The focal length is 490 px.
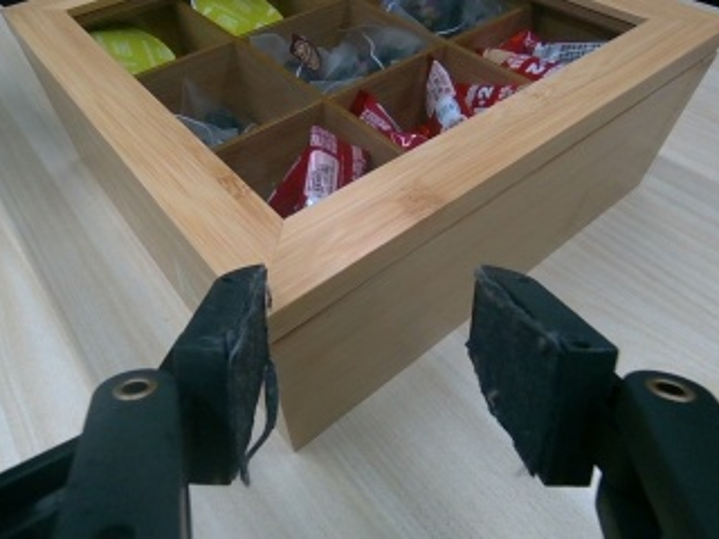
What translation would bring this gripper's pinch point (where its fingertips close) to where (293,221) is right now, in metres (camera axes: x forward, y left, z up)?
(0.017, 0.019, 0.019)

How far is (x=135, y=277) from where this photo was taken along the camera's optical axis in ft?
0.750

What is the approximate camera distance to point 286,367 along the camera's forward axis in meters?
0.132

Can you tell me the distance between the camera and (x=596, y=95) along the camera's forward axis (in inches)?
6.79

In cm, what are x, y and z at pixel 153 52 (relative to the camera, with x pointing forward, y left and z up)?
(24.5, 10.7, 11.3)

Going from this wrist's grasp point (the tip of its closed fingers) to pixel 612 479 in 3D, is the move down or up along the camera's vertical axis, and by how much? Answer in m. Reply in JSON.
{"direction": "down", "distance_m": 0.022}

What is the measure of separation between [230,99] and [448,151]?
0.134 meters

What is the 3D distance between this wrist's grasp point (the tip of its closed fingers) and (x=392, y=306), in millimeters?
43

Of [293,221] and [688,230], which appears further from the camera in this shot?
[688,230]

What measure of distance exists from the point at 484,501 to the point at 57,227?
0.242 meters

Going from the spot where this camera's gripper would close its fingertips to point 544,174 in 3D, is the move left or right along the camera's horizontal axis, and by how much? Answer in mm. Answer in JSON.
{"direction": "right", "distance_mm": 62}

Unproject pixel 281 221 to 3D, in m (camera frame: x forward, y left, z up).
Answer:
(0.130, 0.021, 0.013)

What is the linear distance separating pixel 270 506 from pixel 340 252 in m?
0.098

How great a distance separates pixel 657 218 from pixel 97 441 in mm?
276

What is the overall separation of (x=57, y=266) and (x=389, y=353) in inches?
6.82

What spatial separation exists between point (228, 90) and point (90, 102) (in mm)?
79

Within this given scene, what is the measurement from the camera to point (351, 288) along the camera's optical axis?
13.0 centimetres

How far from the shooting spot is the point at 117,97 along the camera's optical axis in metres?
0.169

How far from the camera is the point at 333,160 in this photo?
166mm

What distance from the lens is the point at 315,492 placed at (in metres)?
0.168

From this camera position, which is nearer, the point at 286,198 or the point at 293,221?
the point at 293,221

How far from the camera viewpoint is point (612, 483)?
0.069 metres

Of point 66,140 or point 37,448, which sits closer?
point 37,448

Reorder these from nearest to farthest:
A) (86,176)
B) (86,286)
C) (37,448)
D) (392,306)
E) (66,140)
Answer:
(392,306) → (37,448) → (86,286) → (86,176) → (66,140)

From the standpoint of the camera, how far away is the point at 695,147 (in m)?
0.295

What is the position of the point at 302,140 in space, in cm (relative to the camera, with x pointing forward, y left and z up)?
(19.5, 2.3, 5.2)

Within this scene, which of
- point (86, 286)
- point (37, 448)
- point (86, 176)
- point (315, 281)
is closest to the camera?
point (315, 281)
